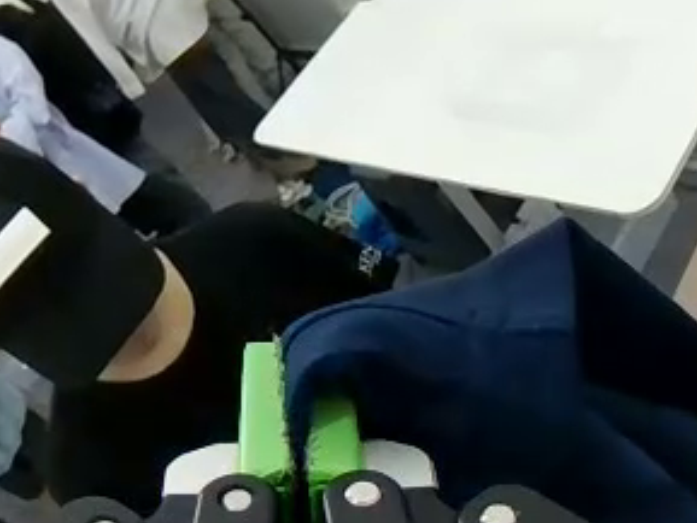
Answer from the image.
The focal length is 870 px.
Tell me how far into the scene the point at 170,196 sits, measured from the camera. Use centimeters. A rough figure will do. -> 257
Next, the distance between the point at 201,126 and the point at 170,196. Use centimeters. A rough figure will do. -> 190
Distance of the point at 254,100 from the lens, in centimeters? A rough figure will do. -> 361
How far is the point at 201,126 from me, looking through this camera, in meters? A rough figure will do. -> 4.39
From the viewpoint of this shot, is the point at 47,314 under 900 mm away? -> yep
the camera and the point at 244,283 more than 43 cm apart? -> yep
